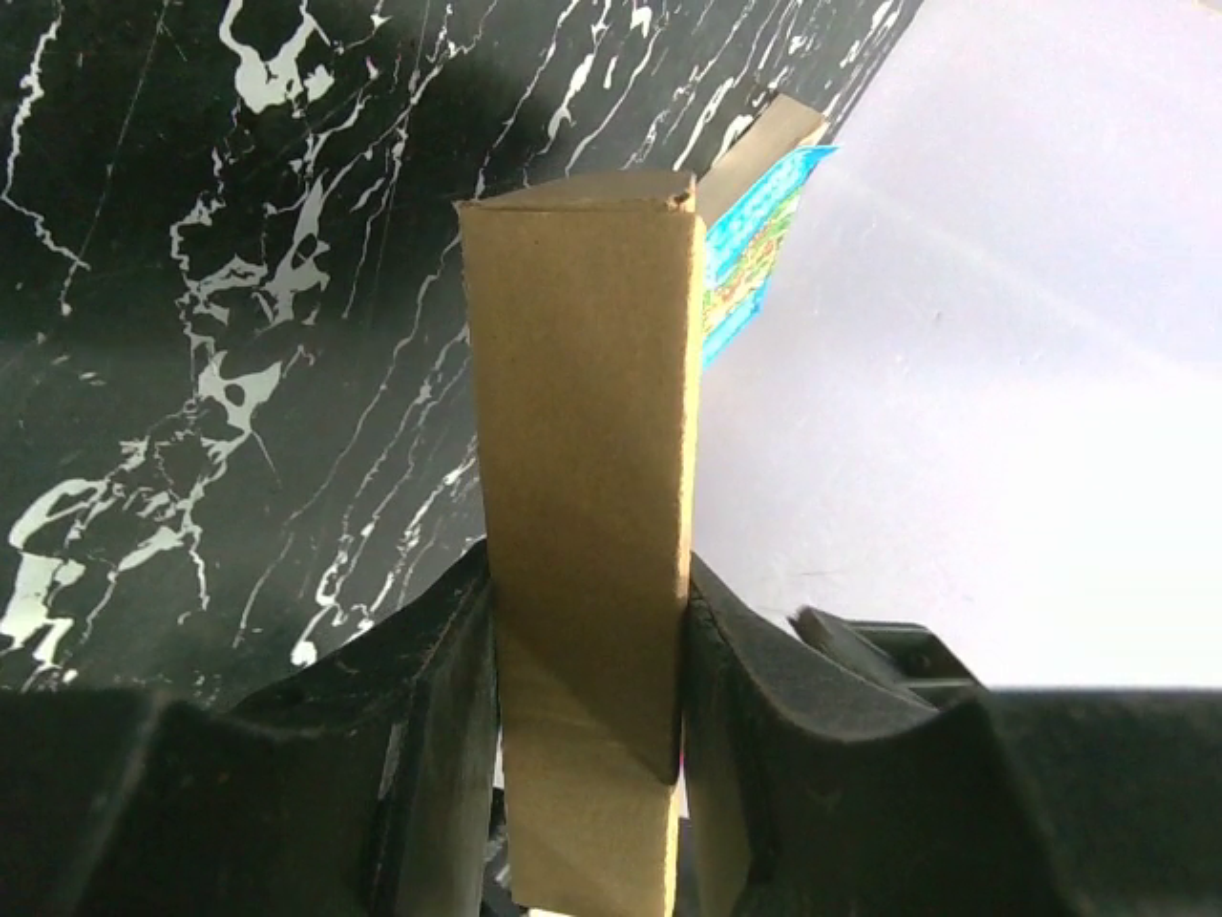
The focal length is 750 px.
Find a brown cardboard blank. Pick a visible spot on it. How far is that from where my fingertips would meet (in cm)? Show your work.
Where the fingertips would meet: pixel (587, 558), depth ~ 14.9 cm
Brown cardboard blank: pixel (583, 266), depth ~ 9.4 cm
Forward = object depth - fingertip depth = 9.4 - 14.9 = -5.5 cm
Right of the fingertips ~ 0.0 cm
Down from the fingertips ~ -4.4 cm
Total distance = sqrt(forward**2 + right**2 + down**2) = sqrt((-5.5)**2 + 0.0**2 + (-4.4)**2) = 7.0 cm
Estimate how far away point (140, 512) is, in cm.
19.4
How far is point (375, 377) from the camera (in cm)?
25.0
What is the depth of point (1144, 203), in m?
0.60
